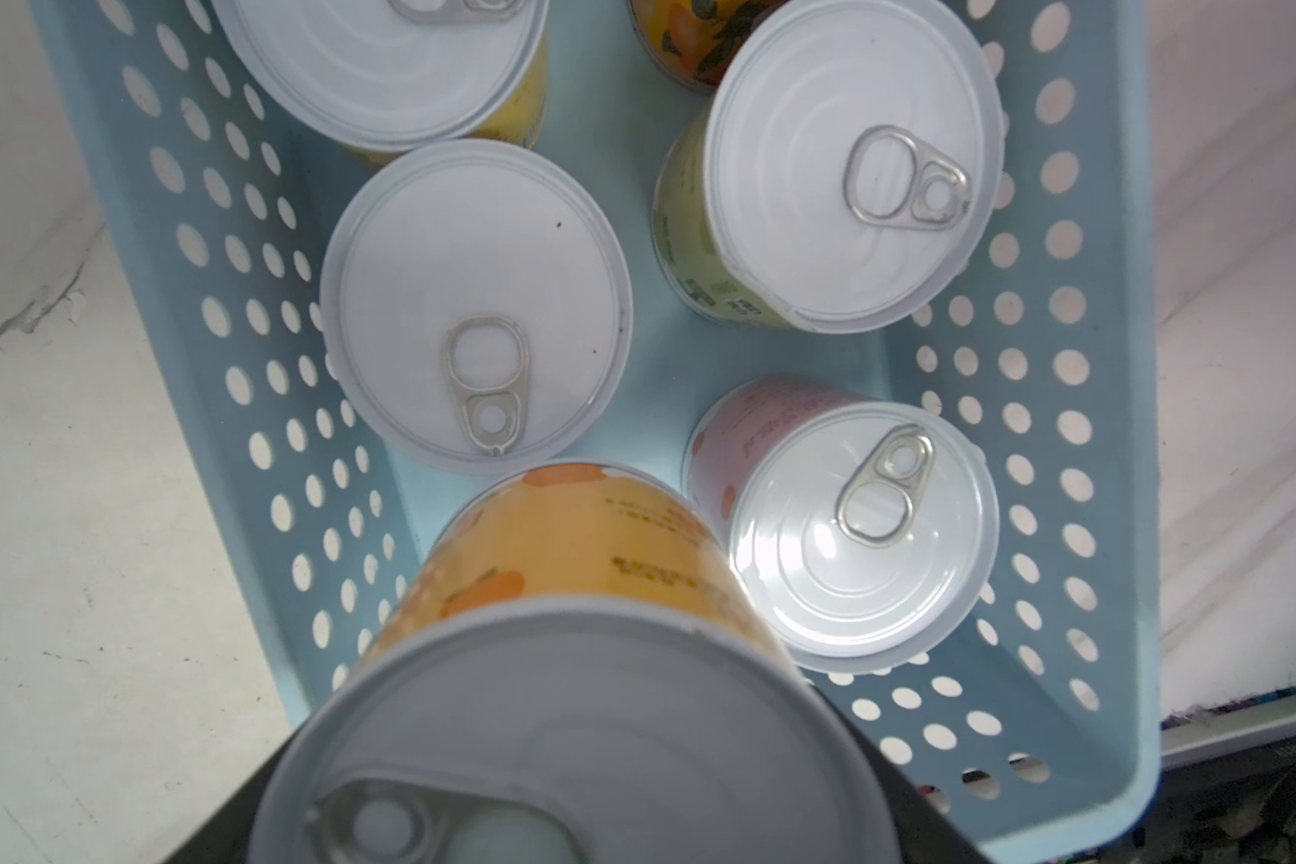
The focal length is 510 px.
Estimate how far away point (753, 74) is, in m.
0.12
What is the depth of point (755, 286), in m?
0.13
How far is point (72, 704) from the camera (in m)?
0.20
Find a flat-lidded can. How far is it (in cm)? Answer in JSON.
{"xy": [830, 178], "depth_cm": 12.7}
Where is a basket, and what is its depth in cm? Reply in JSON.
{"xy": [1017, 723], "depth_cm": 16.0}
